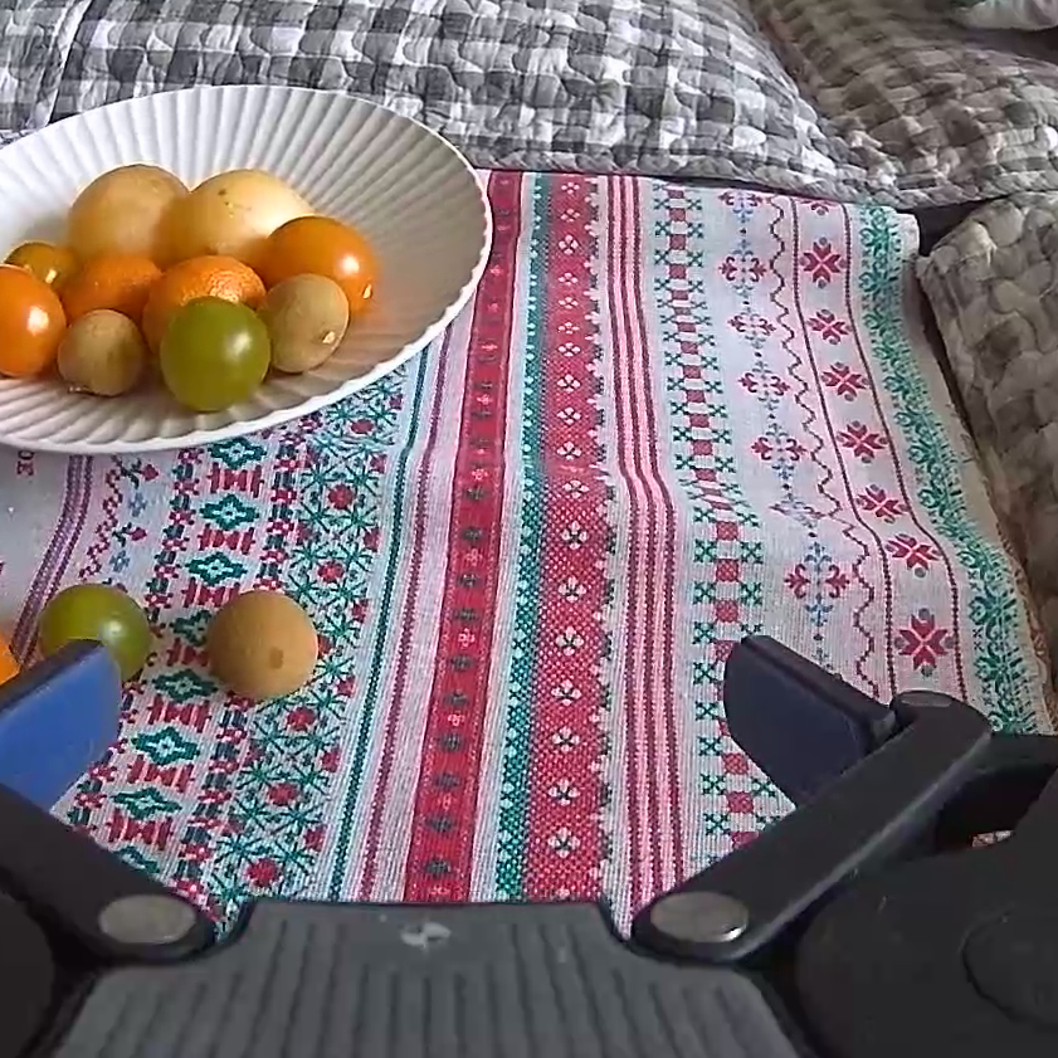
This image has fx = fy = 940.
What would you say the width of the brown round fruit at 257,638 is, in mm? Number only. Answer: 27
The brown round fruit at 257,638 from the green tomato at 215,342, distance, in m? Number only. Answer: 0.077
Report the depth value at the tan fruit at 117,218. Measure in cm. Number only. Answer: 29.8
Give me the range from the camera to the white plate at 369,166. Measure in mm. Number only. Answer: 347
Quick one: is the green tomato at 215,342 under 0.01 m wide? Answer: No.
